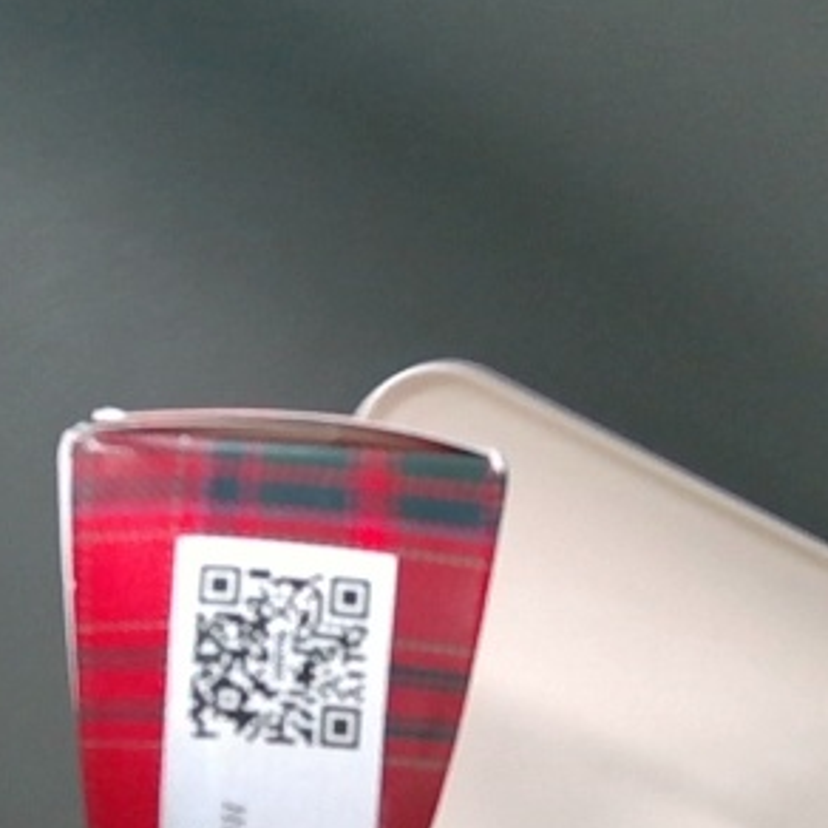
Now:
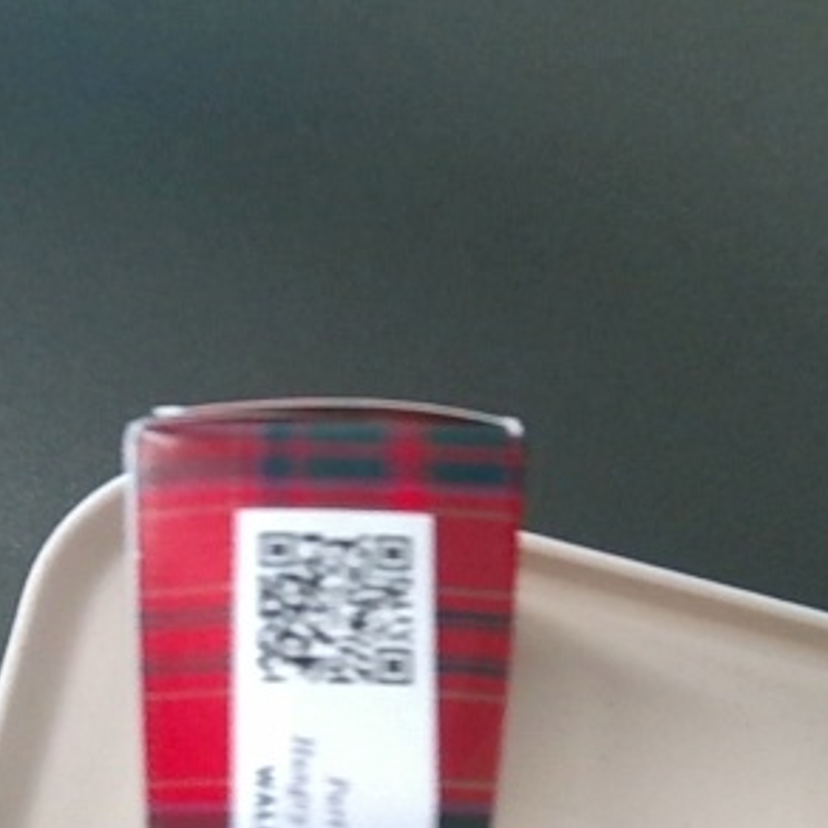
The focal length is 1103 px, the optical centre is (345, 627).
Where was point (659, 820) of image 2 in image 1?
[627, 589]
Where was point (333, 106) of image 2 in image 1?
[549, 179]
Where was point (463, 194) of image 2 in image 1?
[607, 244]
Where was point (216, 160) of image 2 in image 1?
[482, 199]
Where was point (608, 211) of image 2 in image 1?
[680, 268]
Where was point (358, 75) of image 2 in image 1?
[567, 164]
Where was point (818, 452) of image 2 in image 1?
[754, 421]
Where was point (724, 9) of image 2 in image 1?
[772, 163]
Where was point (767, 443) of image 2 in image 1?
[729, 411]
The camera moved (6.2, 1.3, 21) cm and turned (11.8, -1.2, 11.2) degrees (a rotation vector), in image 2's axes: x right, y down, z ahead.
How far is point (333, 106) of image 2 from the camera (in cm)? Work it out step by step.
In image 1: (549, 179)
Lens distortion: small
With the camera's turn undone = (549, 179) rotated by (-11.8, 1.2, -11.2) degrees = (495, 393)
Shift in y = 393 − 106 = 287 px
Pixels from centre = 393 − 627 = -234 px
Depth = (focal length × move down − pixels from centre × move ahead) ÷ shift = (1103 × 1.3 − (-234) × 21) ÷ 287 = (1433.9 − (-4914)) ÷ 287 = 6347.9 ÷ 287 = 22.1 cm
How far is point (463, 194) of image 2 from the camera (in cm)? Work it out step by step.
In image 1: (607, 244)
Lens distortion: small
With the camera's turn undone = (607, 244) rotated by (-11.8, 1.2, -11.2) degrees = (563, 439)
Shift in y = 439 − 194 = 245 px
Pixels from centre = 439 − 627 = -188 px
Depth = (focal length × move down − pixels from centre × move ahead) ÷ shift = (1103 × 1.3 − (-188) × 21) ÷ 245 = (1433.9 − (-3948)) ÷ 245 = 5381.9 ÷ 245 = 22.0 cm
